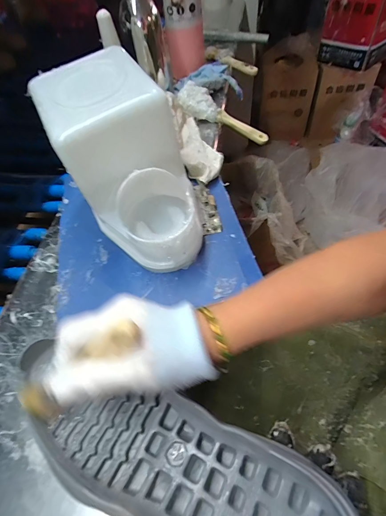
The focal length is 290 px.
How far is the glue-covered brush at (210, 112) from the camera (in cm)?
55.3
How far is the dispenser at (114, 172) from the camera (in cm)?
37.1
